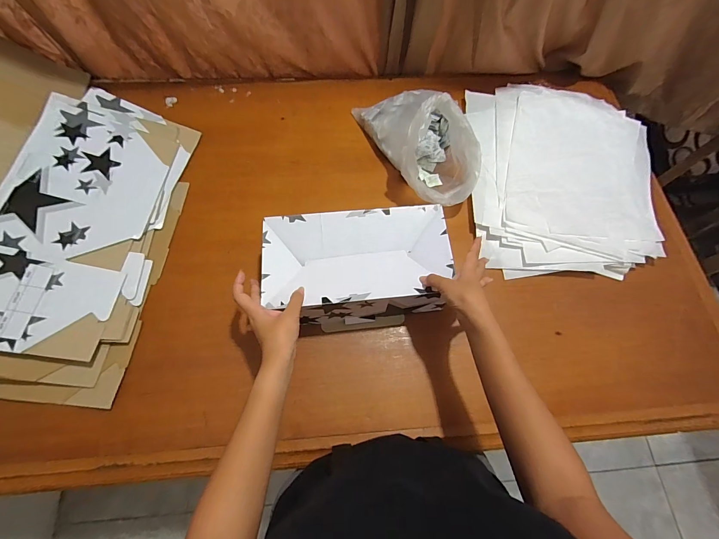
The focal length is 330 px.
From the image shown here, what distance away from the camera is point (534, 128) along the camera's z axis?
0.679 m

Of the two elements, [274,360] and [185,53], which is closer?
[274,360]

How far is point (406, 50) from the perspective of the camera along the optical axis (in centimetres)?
70.7

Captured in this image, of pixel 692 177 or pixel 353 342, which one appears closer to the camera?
pixel 353 342

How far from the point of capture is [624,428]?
19.56 inches

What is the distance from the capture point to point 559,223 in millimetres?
589

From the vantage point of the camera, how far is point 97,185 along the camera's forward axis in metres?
0.562

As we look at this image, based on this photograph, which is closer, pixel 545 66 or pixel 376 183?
pixel 376 183

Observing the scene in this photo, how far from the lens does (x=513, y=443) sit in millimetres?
344

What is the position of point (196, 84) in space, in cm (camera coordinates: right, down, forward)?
(-36.3, -41.3, 73.4)

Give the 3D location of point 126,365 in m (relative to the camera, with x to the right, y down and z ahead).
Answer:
(-0.358, 0.148, 0.507)

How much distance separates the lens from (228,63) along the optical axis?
0.715m

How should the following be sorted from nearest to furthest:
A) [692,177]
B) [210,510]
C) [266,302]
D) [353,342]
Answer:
[210,510], [266,302], [353,342], [692,177]

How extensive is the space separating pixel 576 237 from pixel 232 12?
72.6cm

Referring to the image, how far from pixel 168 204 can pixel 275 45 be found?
1.251 feet

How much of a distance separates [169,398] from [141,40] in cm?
68.1

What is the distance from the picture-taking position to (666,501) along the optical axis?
1078mm

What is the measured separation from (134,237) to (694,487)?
176.1 cm

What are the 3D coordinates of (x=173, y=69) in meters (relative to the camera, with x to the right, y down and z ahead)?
(-0.403, -0.433, 0.714)

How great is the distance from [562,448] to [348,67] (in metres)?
0.787

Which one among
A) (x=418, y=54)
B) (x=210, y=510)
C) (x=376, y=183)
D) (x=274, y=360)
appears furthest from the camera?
(x=418, y=54)

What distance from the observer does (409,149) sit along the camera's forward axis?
21.55 inches

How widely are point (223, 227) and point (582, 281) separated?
0.653m
